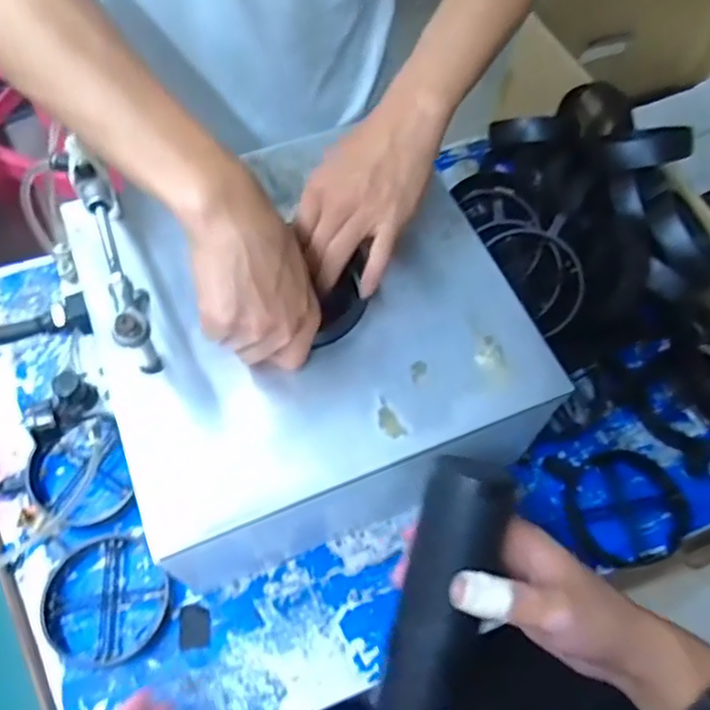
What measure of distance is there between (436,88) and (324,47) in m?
0.218

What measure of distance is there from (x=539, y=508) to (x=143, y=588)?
347mm

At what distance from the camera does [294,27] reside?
1.883 ft

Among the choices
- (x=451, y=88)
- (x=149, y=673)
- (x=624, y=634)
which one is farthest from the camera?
(x=149, y=673)

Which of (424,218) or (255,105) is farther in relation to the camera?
(255,105)

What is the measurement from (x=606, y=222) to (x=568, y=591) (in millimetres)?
384

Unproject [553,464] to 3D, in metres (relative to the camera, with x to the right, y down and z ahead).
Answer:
(0.181, 0.100, 0.585)

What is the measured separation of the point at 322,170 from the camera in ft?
1.517

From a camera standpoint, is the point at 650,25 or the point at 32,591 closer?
the point at 32,591

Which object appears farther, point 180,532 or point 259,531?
point 259,531

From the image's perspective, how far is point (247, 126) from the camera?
64.0 centimetres

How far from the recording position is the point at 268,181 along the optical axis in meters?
0.538

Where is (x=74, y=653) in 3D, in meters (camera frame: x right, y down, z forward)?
(-0.221, 0.236, 0.508)

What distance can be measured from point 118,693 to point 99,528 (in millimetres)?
134

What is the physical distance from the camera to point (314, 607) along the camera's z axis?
53.0 cm

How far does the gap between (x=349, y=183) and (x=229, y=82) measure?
0.711 feet

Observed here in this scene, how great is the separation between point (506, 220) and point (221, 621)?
1.398ft

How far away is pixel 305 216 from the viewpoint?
46.5 cm

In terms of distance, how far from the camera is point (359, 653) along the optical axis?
51.3 centimetres

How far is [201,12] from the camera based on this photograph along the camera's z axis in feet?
1.766

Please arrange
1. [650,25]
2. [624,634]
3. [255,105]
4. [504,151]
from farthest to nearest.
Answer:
[650,25] > [504,151] > [255,105] > [624,634]

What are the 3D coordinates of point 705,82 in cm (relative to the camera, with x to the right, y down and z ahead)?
(54.9, -42.7, 100.6)

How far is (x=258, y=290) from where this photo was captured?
1.256 feet
